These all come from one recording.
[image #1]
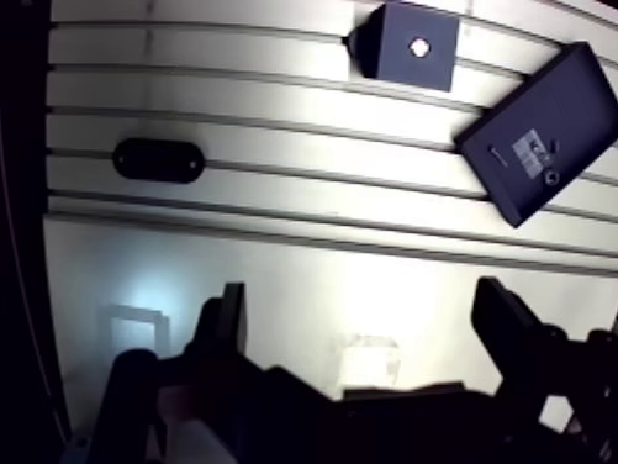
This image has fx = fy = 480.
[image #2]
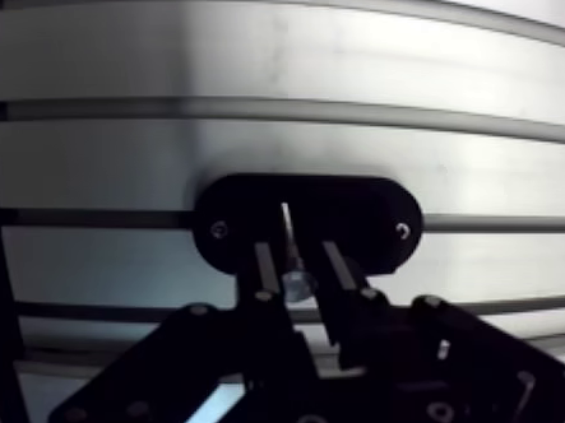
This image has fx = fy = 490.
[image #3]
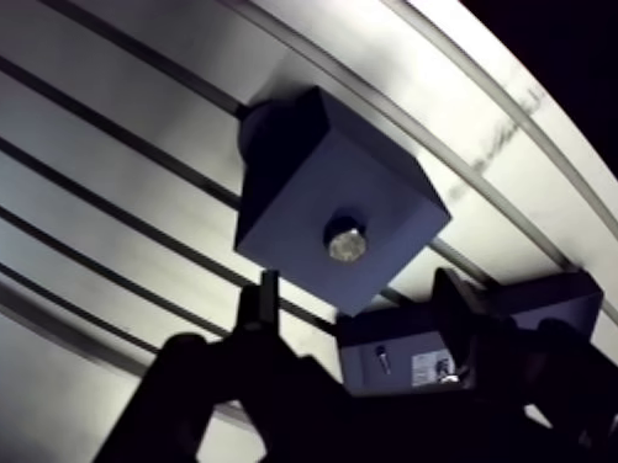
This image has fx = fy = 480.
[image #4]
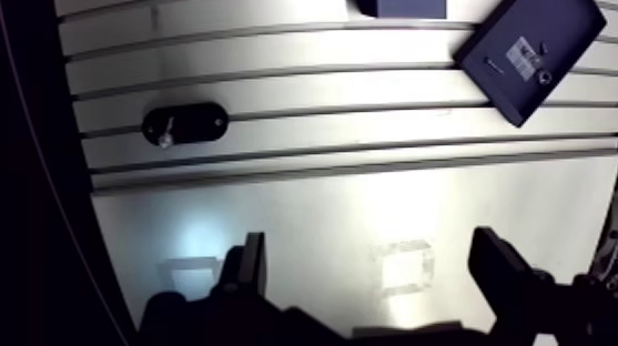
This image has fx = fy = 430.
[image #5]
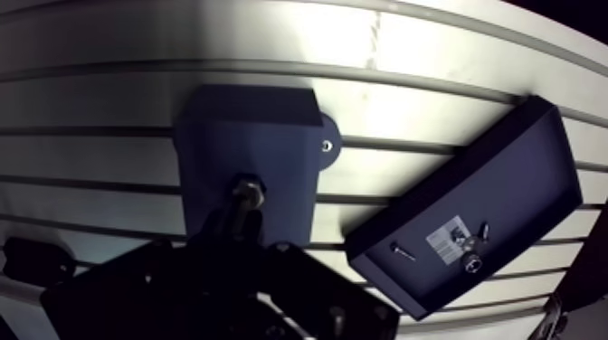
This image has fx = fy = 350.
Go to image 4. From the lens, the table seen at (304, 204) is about 53.7 cm away.
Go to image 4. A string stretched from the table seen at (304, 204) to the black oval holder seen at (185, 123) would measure 17.9 cm.
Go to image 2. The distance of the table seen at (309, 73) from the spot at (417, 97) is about 5.1 cm.
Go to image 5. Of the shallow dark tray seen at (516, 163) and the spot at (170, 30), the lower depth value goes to the spot at (170, 30).
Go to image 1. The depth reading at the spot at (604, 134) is 50.8 cm.
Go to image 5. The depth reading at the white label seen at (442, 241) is 29.5 cm.
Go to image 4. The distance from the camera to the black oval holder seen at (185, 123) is 47.6 cm.
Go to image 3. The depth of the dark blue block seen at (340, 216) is 21.3 cm.
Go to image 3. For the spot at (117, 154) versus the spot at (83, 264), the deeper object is the spot at (83, 264).
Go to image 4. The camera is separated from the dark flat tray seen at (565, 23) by 47.2 cm.
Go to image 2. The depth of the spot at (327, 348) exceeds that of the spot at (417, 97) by 3.8 cm.
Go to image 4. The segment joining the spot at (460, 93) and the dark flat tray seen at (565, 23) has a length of 18.7 cm.
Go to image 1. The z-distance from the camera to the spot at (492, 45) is 47.7 cm.
